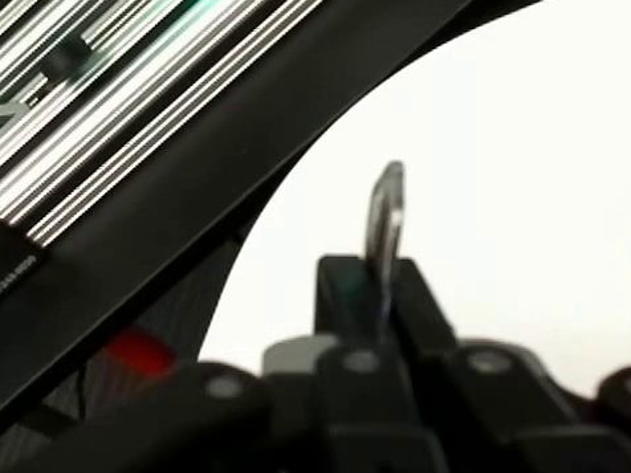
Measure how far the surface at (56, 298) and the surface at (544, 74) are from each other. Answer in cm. About 22.3 centimetres, straight-line.
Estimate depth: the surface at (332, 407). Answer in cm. Somewhere near 11.9 centimetres.
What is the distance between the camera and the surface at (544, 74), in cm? Roughly 37.0 centimetres.
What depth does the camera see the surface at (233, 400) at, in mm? 118 millimetres, roughly.
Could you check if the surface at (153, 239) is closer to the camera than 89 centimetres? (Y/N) Y
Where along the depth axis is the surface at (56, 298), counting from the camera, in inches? Depth: 16.6 inches.
